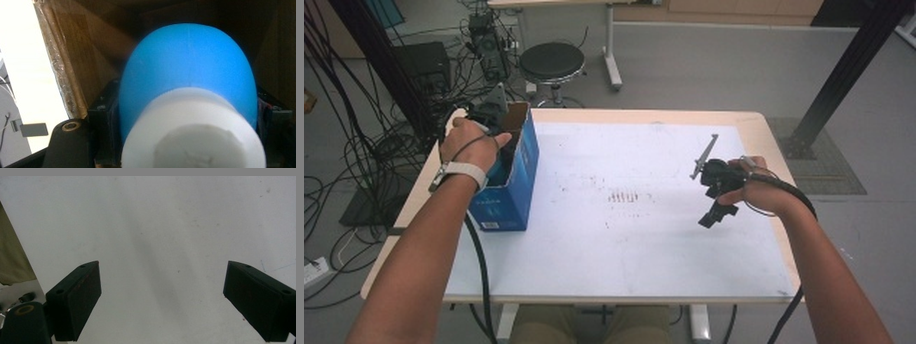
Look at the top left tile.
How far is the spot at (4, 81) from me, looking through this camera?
109.3 centimeters
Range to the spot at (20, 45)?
28.4 centimeters
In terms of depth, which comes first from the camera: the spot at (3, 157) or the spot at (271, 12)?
the spot at (271, 12)
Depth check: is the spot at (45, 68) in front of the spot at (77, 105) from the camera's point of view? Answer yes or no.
no
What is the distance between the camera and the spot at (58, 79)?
7.6 centimeters
